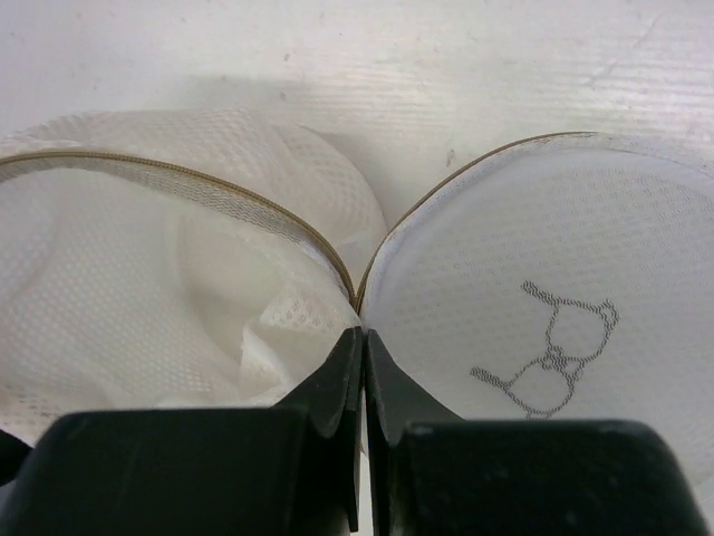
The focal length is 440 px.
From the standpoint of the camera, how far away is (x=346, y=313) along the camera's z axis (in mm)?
152

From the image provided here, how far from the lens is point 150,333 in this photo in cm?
21.9

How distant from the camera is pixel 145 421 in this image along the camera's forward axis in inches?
1.33

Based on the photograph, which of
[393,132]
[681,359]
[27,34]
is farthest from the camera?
[27,34]

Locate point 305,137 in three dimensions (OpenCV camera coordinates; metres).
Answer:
(-0.030, -0.067, 0.214)

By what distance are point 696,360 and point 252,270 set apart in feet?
0.636

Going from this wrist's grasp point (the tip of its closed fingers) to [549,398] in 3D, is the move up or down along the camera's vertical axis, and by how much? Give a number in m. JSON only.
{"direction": "down", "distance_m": 0.031}

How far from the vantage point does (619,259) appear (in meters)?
0.161

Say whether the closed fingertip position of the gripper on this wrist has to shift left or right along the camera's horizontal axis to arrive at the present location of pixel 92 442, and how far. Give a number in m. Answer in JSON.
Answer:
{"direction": "left", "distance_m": 0.019}

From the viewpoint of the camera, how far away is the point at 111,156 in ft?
0.526

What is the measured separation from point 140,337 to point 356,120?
0.494ft

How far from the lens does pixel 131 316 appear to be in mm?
212

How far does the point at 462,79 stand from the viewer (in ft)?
0.608

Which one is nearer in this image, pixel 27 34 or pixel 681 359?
pixel 681 359

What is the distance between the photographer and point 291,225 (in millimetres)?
153

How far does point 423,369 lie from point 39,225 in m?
0.161

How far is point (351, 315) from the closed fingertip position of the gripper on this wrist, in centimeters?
0.6

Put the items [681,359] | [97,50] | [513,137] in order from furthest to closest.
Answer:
1. [97,50]
2. [513,137]
3. [681,359]

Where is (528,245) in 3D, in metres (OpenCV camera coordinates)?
(0.061, -0.011, 0.164)

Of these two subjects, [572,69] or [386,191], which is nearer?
[572,69]

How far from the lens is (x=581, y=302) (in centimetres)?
16.5

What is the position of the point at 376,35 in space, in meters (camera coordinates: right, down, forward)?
(0.005, -0.109, 0.199)

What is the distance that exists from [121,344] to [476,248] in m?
0.172

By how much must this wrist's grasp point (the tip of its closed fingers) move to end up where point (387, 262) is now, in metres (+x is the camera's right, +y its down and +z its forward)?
(0.009, -0.022, 0.008)

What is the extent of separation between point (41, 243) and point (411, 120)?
0.164 m

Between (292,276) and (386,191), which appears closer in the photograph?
(292,276)

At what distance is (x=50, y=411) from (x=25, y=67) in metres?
0.286
